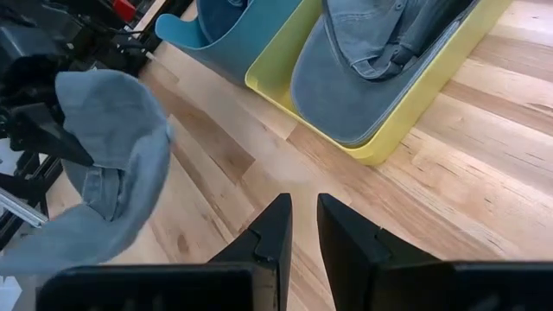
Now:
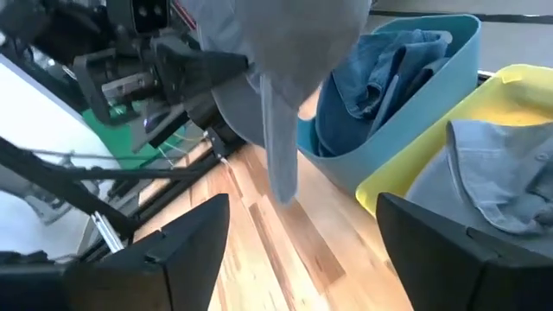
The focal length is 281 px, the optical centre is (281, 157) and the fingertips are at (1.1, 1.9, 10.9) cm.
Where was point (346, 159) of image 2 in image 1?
[224, 44]
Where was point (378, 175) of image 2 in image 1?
[263, 58]
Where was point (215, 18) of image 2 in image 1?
out of view
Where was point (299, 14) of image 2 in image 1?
out of view
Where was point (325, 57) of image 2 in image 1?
out of view
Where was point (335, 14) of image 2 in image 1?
out of view
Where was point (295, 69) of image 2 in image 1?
out of view
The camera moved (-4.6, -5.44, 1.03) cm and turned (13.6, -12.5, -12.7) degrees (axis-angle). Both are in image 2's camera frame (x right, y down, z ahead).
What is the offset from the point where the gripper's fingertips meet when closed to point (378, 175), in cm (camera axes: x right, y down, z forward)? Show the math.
Same point in image 1: (263, 58)
Lens distortion: small
Corrected for the turn = (263, 58) rotated by (-13.6, 12.5, 12.7) degrees = (338, 132)
Disparity in y = 132 - 175 = -43 px
Pixels from centre = 132 - 157 = -25 px
Depth = (focal length * move down - pixels from centre * move ahead) / disparity = (281 * (-5.44) - (-25) * 1.03) / (-43) = (-1528.64 - (-25.75)) / (-43) = -1502.89 / (-43) = 35.0 cm
Right of the camera = (x - centre x) * depth / focal length = (378 - 281) * 35.0 / 281 = 12.1 cm
Down from the camera = (y - centre y) * depth / focal length = (175 - 157) * 35.0 / 281 = 2.2 cm
From the fingertips = (right, down, depth) - fingertips = (12.1, 2.2, 35.0) - (1.1, 1.9, 10.9) = (11.0, 0.3, 24.1) cm
Would the fingertips close on that exact spot? no
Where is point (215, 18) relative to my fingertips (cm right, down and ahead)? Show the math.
Same point in image 1: out of view, so can't triangulate
Depth by eye ~ 22.6 cm
Right of the camera ~ -5.4 cm
Down from the camera ~ -11.3 cm
From the fingertips = (right, down, depth) - fingertips = (-5.4, -11.3, 22.6) - (1.1, 1.9, 10.9) = (-6.5, -13.2, 11.7) cm
Would the fingertips close on that exact spot? no
